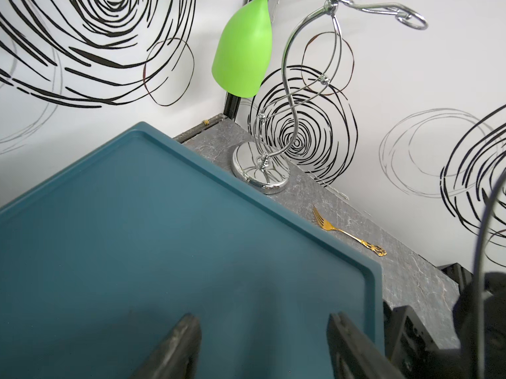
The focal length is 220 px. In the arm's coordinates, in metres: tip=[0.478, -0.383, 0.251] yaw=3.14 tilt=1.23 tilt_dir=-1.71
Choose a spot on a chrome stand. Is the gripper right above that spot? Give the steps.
Chrome stand: pixel (259, 163)
Spot straight below the gripper: (248, 334)
Offset right in the picture: about 0.072 m
Offset up in the picture: about 0.372 m
Picture right, in the arm's axes = (cos(yaw), sin(yaw)) = (cos(3.14), sin(3.14)) = (-1.000, 0.002)
Picture up, in the arm's axes = (-sin(yaw), cos(yaw)) = (-0.002, -1.000)
Move = offset right * picture right + offset up * picture up = 0.072 * (-1.000, 0.002) + 0.372 * (-0.002, -1.000) = (-0.073, -0.372) m
New position = tip + move = (0.478, -0.383) + (-0.073, -0.372) = (0.405, -0.755) m
Length of the move = sqrt((-0.073)^2 + (-0.372)^2) = 0.379 m
Lined up (within 0.02 m)? 0.379 >= 0.02, so no
